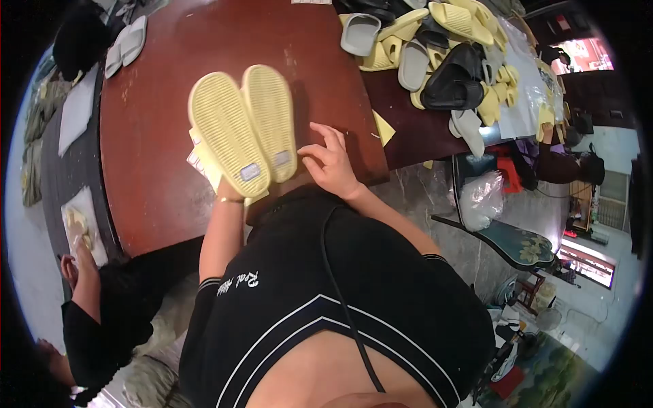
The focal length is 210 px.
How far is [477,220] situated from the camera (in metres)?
1.138

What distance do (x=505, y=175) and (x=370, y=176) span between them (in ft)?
4.760

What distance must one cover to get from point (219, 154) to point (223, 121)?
5.8 centimetres

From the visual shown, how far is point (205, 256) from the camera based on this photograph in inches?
13.92

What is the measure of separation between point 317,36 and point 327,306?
2.222 ft

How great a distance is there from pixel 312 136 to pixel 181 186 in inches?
16.10

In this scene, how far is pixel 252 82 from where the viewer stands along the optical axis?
324 millimetres

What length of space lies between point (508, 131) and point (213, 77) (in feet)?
4.319

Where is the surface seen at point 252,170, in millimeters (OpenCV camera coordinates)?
(-137, -67, 364)

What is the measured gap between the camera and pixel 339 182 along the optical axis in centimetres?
37.5

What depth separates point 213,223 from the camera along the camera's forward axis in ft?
1.159

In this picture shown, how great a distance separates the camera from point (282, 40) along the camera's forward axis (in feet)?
1.544

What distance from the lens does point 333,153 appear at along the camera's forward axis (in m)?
0.369

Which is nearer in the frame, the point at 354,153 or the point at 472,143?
the point at 354,153

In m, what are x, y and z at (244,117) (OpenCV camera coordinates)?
(-0.149, -0.162, 0.333)

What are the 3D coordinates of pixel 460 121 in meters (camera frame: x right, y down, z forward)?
(0.509, -0.326, 0.632)

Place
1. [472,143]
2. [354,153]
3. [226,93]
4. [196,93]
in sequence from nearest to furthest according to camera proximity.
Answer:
[196,93], [226,93], [354,153], [472,143]

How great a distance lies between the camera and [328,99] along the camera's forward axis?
52.1 cm

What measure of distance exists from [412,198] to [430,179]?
0.811 feet

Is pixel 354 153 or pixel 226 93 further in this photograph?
pixel 354 153

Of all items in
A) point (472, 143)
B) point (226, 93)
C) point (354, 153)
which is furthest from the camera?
point (472, 143)

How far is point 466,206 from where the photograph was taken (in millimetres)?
1141
